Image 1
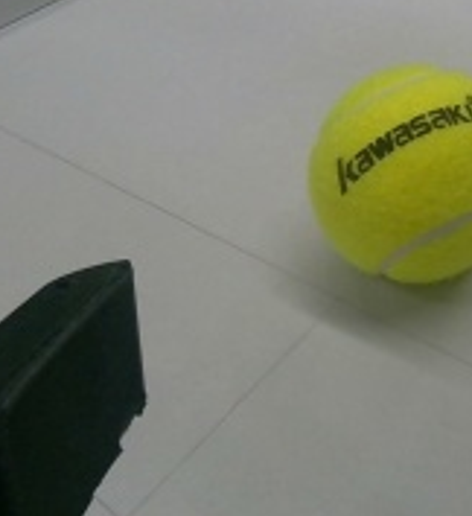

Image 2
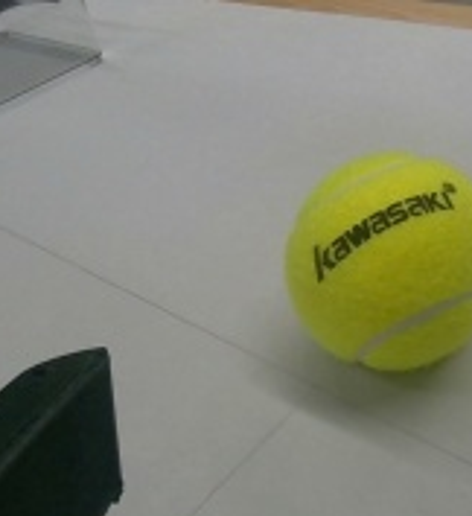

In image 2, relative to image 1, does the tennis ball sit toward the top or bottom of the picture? Bottom.
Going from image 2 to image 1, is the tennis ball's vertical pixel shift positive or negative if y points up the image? Positive.
